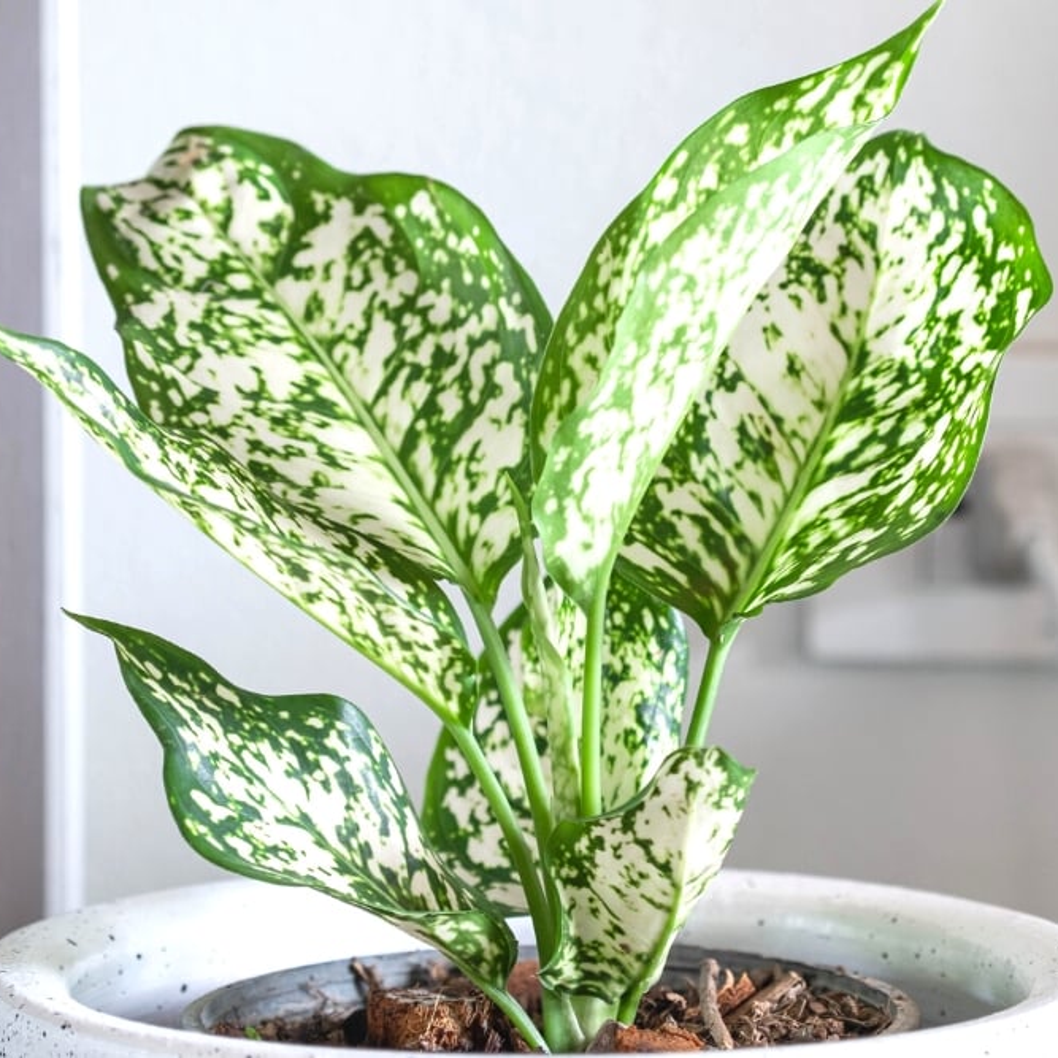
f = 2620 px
**What distance separates the green stem at pixel [516, 722] from the camera?**
0.387 metres.

**Range to the surface at [808, 37]?**
0.574 metres.

**Now find how far the variegated leaf at pixel [262, 525] is from the green stem at pixel [516, 722].**
0.049 metres.

**How big is the depth gap between the surface at [938, 779] and the variegated leaf at pixel [262, 525]?**
0.220 metres.

